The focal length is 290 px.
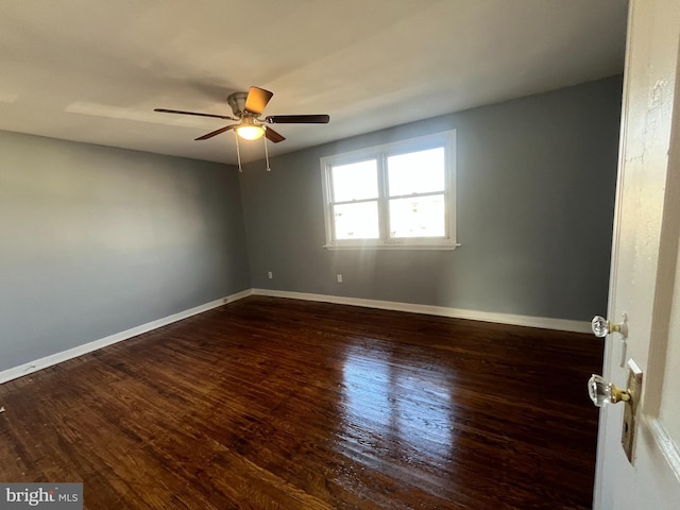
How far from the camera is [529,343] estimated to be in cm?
279

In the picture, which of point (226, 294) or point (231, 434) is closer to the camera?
point (231, 434)

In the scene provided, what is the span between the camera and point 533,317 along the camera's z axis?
10.3 feet

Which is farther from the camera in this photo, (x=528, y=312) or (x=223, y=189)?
(x=223, y=189)

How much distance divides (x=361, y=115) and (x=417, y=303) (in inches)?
95.1

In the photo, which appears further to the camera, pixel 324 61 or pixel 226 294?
pixel 226 294

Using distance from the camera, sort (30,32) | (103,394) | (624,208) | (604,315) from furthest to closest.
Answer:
(604,315) → (103,394) → (30,32) → (624,208)

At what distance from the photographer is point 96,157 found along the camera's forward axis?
3404 millimetres

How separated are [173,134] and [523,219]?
3975 mm

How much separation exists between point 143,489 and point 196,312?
3206 mm

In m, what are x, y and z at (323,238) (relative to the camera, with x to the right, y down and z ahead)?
(-0.26, -0.26, 4.49)

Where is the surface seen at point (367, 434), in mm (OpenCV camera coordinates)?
(171, 1129, 1806)

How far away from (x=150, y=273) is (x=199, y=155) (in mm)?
1839

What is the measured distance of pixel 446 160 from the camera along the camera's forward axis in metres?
3.37

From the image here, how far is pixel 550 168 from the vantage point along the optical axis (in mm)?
2871

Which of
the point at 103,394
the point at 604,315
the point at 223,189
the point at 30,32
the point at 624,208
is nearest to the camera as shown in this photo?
the point at 624,208

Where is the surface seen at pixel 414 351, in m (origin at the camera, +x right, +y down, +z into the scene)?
(0.74, 0.94, 2.81)

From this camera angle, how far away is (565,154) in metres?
2.80

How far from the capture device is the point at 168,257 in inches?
163

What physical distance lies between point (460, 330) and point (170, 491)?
9.26ft

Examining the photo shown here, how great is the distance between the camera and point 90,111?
2506 mm

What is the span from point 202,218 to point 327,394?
3593 mm

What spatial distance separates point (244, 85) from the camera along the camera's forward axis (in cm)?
228
